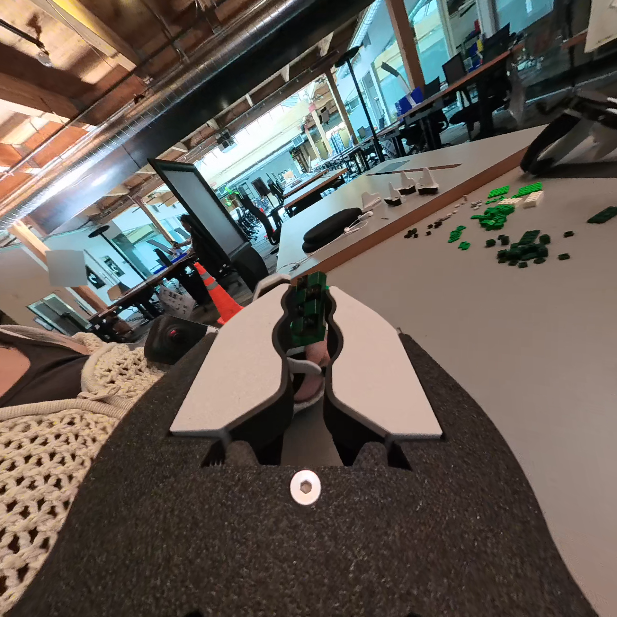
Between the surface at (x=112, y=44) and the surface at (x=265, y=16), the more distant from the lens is the surface at (x=265, y=16).
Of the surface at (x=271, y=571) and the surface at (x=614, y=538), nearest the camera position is the surface at (x=271, y=571).
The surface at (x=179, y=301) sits 332.6 cm from the camera.
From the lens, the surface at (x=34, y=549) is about 11.6 cm away.
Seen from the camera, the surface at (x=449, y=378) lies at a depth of 7.7 cm.
